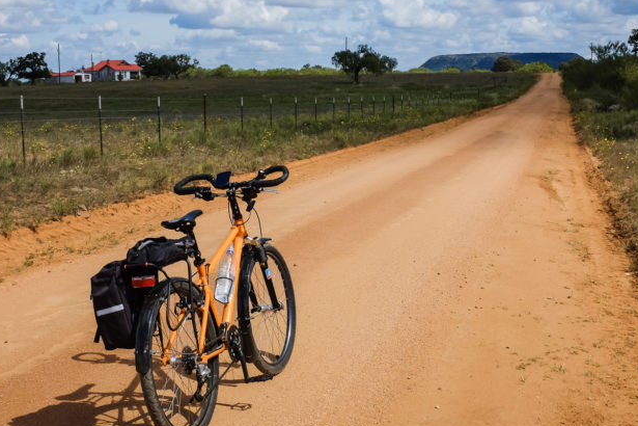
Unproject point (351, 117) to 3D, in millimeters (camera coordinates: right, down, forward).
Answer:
(1594, -4742, 34992)

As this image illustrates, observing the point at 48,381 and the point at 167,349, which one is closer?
the point at 167,349

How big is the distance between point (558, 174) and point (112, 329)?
1391cm

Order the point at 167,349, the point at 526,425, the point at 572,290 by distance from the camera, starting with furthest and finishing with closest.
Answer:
the point at 572,290, the point at 526,425, the point at 167,349

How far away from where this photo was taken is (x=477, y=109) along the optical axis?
150 feet

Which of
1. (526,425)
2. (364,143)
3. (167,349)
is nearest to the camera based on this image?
(167,349)

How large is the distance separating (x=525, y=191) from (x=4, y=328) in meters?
9.94

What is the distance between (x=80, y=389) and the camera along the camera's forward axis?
4.87m

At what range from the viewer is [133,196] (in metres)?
12.6

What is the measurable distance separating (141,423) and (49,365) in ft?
4.02

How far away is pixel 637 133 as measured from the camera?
23.8 m

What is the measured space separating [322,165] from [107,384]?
12965mm

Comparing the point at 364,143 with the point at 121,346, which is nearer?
the point at 121,346

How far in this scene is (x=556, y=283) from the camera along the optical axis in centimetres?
767

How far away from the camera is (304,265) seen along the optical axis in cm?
803

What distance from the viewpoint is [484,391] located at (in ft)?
16.5

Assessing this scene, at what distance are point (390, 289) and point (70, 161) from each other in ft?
34.3

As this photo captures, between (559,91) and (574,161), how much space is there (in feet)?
205

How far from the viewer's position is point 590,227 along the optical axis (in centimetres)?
1066

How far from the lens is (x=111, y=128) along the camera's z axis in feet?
88.3

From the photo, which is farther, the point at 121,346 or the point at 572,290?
the point at 572,290

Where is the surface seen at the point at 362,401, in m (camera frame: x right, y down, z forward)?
(0.29, 1.28, 4.82)

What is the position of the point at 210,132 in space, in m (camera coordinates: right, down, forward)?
(-3.62, -2.67, 23.13)
